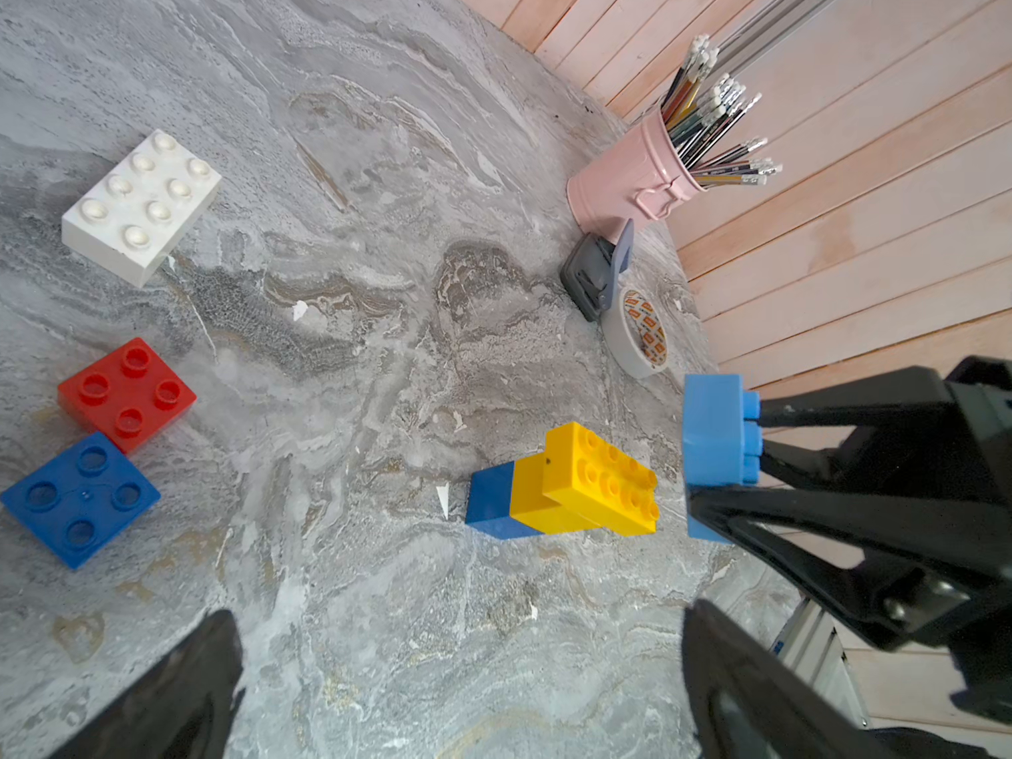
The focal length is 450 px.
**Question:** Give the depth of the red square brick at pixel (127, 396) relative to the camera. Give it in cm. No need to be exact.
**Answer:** 17 cm

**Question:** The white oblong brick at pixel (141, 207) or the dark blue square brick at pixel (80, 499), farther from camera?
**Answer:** the white oblong brick

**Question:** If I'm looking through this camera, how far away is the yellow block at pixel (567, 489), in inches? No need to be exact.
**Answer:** 8 in

